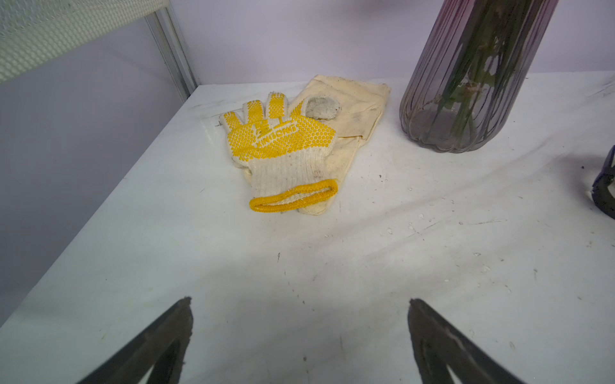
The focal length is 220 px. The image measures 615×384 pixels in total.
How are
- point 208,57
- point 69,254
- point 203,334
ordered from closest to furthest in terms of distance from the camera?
point 203,334
point 69,254
point 208,57

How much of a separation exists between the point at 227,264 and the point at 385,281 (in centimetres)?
12.4

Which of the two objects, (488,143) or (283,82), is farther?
(283,82)

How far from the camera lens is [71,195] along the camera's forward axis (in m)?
0.23

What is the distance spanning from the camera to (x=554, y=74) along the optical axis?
1.090 ft

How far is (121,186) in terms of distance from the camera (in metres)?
0.25

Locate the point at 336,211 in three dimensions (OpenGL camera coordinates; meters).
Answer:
(0.032, -0.019, -0.202)

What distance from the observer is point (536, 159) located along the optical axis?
0.734 ft

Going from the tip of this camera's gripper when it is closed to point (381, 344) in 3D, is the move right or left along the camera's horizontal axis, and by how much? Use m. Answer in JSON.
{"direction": "right", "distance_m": 0.050}

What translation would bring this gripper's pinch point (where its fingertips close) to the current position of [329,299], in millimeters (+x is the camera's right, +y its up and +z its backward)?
(19, -24, -59)

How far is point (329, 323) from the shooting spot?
14.5cm

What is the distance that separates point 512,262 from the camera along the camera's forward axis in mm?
161

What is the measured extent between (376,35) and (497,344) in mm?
378

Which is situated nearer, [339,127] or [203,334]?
[203,334]

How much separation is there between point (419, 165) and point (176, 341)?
0.24m

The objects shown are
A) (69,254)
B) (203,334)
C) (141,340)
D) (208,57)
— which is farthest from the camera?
(208,57)

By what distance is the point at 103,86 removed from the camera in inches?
10.76

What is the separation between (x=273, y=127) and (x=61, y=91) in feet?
0.75

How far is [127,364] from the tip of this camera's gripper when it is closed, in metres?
0.06

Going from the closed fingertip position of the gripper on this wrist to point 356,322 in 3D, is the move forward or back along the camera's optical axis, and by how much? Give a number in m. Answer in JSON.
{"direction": "forward", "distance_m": 0.049}

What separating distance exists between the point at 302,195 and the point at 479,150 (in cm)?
20.7

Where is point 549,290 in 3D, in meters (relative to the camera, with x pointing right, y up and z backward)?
(0.169, -0.065, -0.147)

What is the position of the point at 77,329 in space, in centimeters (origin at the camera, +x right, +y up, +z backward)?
(-16.2, -9.4, -15.5)

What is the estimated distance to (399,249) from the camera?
174 mm

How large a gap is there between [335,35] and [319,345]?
1.273 feet

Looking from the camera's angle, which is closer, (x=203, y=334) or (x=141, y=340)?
(x=141, y=340)

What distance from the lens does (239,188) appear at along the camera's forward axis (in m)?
0.23
